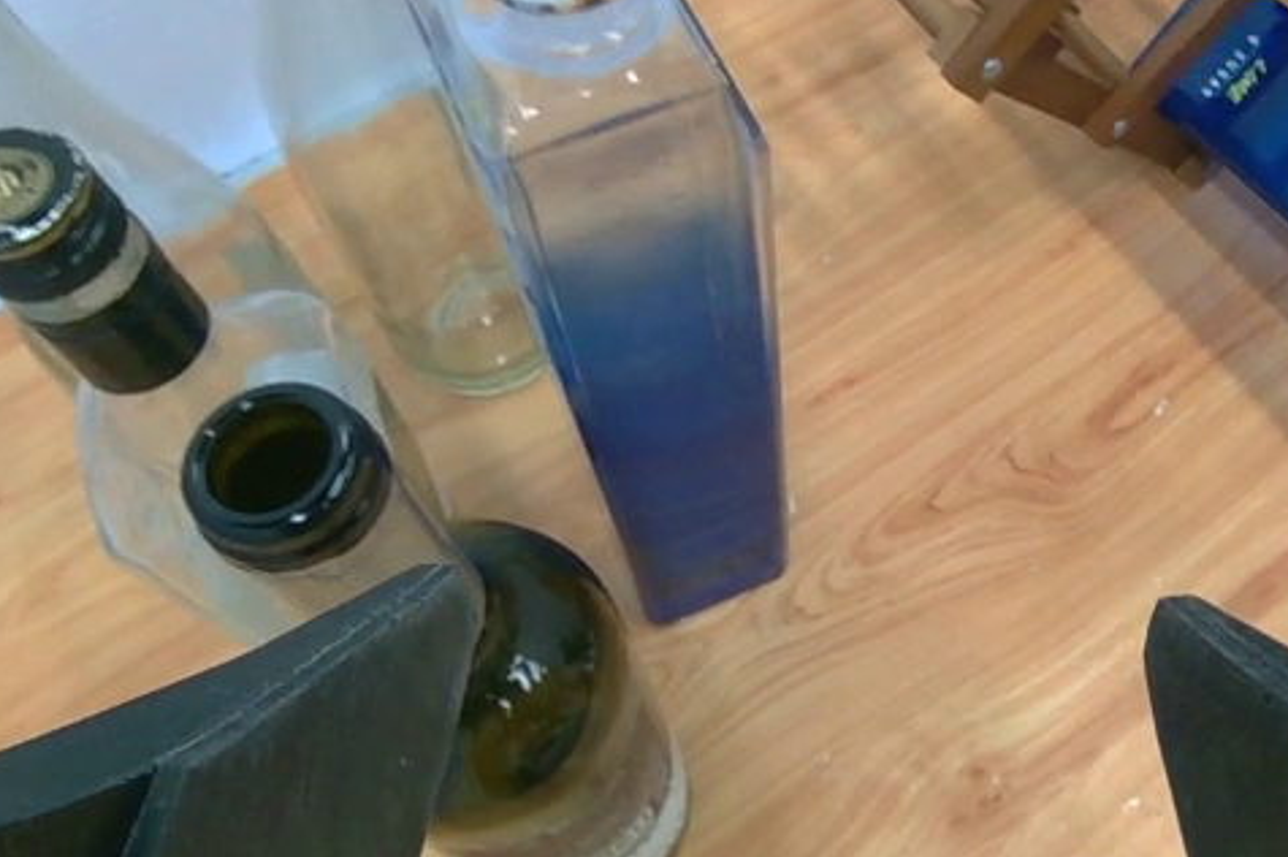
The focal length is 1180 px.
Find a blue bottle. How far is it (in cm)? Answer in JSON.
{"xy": [600, 115], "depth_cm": 22.2}
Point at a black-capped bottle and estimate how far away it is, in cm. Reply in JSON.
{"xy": [562, 801], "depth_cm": 26.4}
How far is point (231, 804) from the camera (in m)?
0.092
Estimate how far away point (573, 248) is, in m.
0.250
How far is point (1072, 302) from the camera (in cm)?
53.0
